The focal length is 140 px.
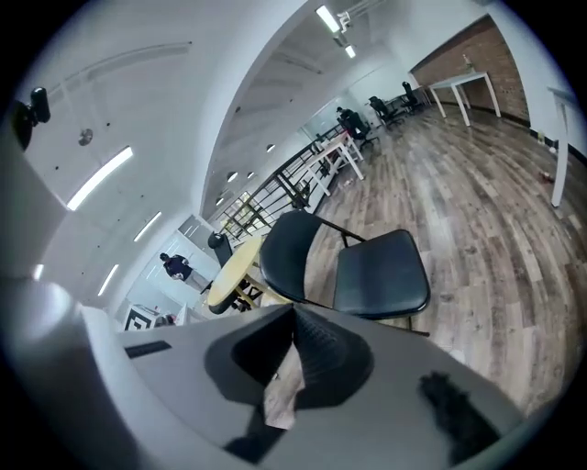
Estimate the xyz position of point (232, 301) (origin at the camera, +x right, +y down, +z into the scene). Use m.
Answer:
(-0.683, 0.696, 1.304)

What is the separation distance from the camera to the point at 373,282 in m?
0.505

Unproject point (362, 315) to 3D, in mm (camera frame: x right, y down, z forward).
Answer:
(248, 301, 451)

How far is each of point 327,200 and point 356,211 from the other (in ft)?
3.056

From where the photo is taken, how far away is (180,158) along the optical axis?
274.9 centimetres

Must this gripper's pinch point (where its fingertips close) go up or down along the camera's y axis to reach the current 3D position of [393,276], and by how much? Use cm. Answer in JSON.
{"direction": "down", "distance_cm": 10.6}

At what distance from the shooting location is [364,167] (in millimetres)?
2434

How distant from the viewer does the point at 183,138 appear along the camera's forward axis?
2.154 m

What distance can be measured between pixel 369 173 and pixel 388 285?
228.8cm

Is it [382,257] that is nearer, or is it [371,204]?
[382,257]

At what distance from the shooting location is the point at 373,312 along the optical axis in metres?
0.424

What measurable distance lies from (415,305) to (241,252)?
3.310 ft

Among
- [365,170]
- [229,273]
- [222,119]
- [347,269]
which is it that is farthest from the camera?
[365,170]

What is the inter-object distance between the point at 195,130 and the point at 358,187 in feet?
10.477

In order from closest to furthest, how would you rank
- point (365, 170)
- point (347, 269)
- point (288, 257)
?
1. point (288, 257)
2. point (347, 269)
3. point (365, 170)

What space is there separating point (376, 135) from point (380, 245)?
16.811ft

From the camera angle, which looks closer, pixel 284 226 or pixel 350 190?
pixel 284 226

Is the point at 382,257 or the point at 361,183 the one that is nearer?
the point at 382,257

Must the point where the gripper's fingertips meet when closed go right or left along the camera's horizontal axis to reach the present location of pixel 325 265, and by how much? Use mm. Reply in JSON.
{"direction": "right", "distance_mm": 292}

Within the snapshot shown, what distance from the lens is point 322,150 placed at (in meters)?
2.200

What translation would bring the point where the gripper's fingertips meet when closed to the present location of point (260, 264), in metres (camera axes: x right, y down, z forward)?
(-0.115, 0.046, 0.348)

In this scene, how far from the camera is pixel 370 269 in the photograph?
56.0 centimetres

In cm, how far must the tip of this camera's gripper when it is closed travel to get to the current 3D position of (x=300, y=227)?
52.5

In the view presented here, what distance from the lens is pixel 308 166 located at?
7.609 feet

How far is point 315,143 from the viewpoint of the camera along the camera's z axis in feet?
6.943

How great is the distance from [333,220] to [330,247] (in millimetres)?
512

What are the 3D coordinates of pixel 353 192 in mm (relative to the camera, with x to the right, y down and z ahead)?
(899, -693, 2052)
